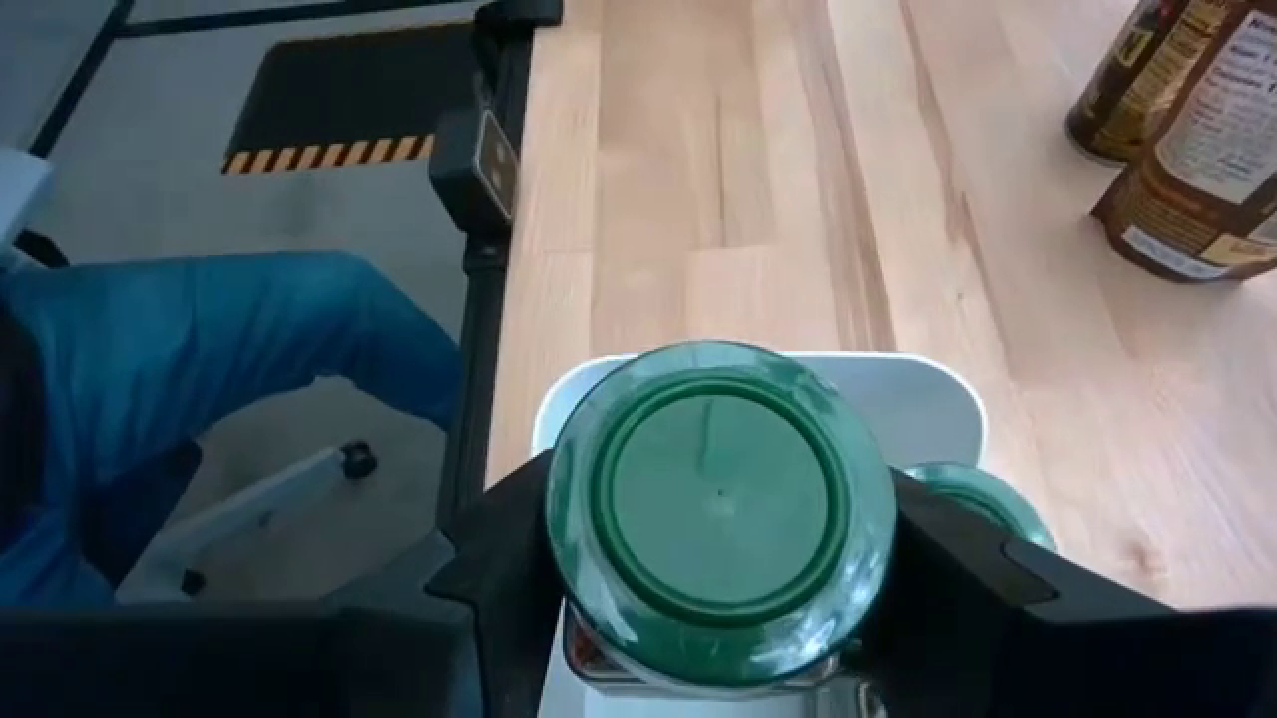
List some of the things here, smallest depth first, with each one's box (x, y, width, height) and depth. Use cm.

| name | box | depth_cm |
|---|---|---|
| white plastic tray | [531, 351, 455, 367] | 21.0 |
| office chair | [0, 148, 377, 454] | 64.4 |
| black floor mat | [221, 22, 256, 152] | 158.9 |

